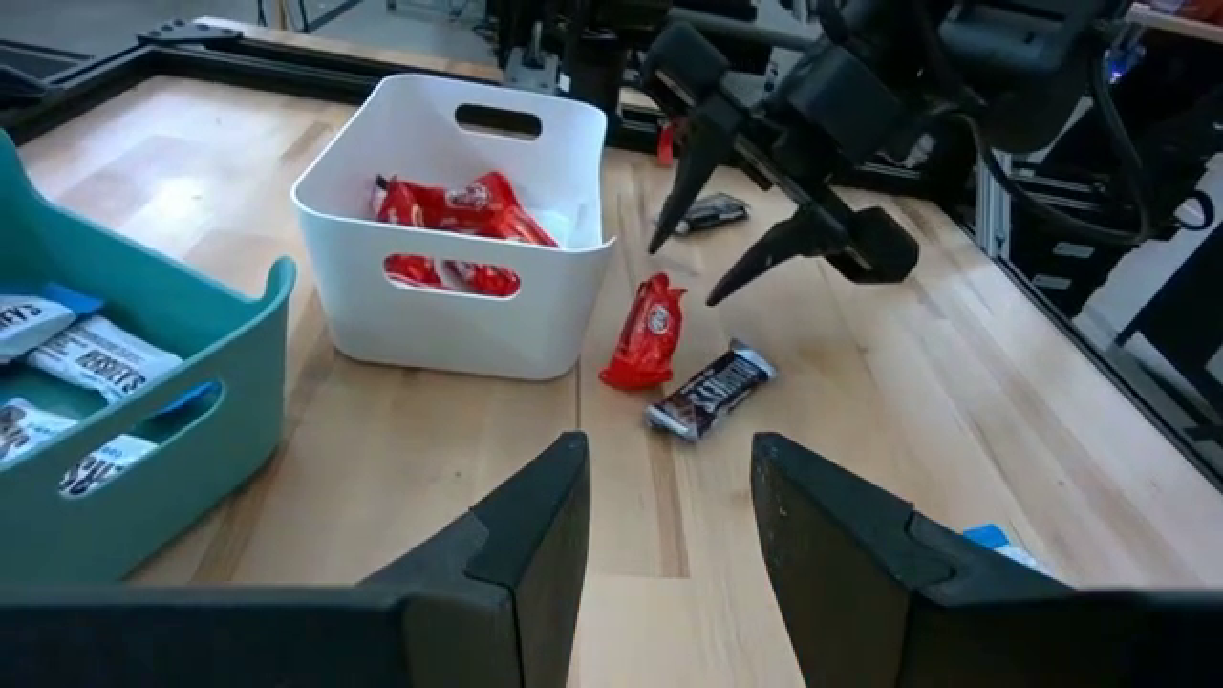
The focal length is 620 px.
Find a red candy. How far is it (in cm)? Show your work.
Location: (639, 369)
Opposite edges: (624, 324), (675, 347)
Span in pixels = √((675 − 624)² + (347 − 324)²) = 56 px
True span ≈ 2.9 cm
Distance = focal length × true span ÷ span in pixels = 620 × 2.9 ÷ 56 = 32.1 cm
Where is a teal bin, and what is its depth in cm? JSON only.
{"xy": [73, 541], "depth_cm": 16.7}
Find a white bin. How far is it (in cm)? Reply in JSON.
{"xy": [402, 325], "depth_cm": 27.8}
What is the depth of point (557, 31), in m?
0.53
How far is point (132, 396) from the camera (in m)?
0.16
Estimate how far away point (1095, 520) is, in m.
0.31
